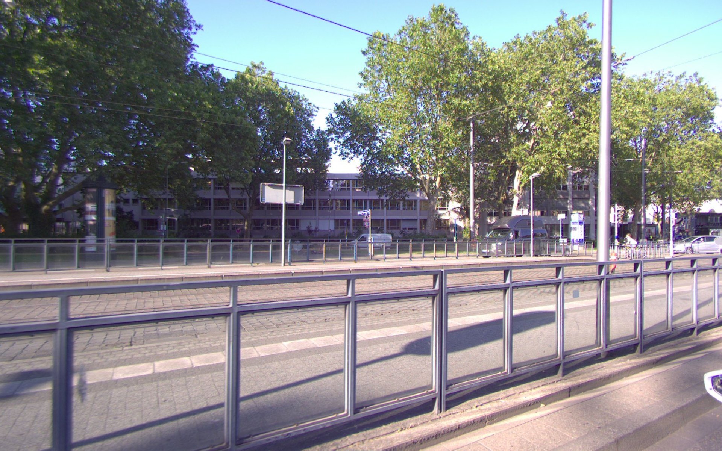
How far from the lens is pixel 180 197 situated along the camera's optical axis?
33694mm

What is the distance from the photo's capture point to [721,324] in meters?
5.26

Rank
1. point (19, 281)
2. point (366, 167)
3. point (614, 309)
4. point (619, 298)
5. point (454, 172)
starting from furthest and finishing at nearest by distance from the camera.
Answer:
point (454, 172) > point (366, 167) > point (19, 281) > point (619, 298) > point (614, 309)

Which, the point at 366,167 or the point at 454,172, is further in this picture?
the point at 454,172

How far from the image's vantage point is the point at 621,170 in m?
40.9

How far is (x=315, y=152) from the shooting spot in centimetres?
5174

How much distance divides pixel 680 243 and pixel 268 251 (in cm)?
3569

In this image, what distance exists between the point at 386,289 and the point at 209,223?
5483cm

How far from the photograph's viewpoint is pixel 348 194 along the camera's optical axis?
5996 cm

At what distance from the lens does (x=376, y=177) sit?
42.4 metres

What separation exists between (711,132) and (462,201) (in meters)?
28.1

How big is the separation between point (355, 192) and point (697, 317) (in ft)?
183

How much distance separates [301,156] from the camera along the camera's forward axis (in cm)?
5435

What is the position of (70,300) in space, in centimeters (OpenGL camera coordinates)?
(-615, -145, -776)

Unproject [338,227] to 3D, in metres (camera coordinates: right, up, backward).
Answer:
(-4.07, 0.12, -60.07)

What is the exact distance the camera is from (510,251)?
20.5 metres

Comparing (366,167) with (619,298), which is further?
(366,167)

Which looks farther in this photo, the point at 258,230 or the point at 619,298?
the point at 258,230

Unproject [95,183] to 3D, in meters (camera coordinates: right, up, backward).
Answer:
(-15.06, 2.38, -20.77)

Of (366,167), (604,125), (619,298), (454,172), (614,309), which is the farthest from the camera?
(454,172)

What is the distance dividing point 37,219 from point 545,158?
126 feet

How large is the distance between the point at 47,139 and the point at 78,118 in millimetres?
1954

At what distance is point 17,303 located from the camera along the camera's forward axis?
749 centimetres
